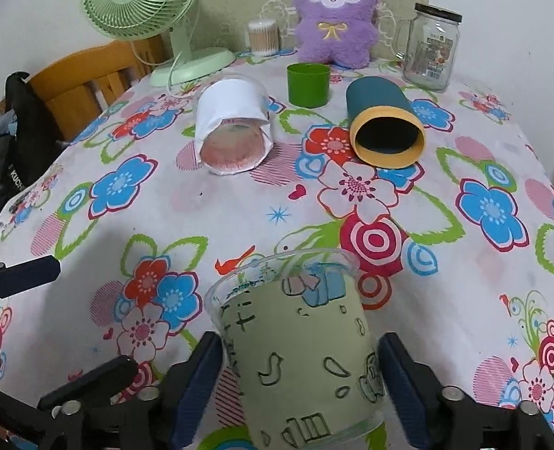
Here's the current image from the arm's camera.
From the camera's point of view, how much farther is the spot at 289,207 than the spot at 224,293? 108 millimeters, approximately.
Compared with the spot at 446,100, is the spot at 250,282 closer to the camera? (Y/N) Y
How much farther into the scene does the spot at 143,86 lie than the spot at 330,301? About 374 millimeters.
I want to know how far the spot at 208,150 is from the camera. 224 millimeters.
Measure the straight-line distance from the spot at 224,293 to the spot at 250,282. That's roughly 13 millimeters.
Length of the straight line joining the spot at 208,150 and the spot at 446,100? roughly 354 millimeters
